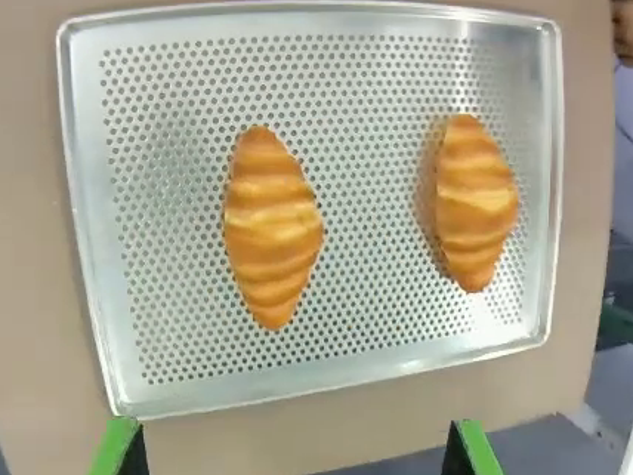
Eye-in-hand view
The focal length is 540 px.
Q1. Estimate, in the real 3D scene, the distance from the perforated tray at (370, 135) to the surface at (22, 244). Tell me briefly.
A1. Approximately 27.6cm.

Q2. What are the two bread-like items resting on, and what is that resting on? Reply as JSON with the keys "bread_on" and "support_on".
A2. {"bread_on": "perforated metal tray", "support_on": "tan surface"}

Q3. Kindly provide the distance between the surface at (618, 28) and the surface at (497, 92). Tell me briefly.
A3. Around 24.5cm, point to point.

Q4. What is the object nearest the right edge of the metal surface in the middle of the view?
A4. A golden-brown croissant-shaped bread

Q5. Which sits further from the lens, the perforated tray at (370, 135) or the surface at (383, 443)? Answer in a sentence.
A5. The surface at (383, 443), it's more distant.

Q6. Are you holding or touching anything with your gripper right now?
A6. No, the gripper's green-tipped fingers are open and not touching anything.

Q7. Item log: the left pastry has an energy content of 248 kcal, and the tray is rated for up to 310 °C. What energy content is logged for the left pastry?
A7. The left pastry is logged at 248 kcal.

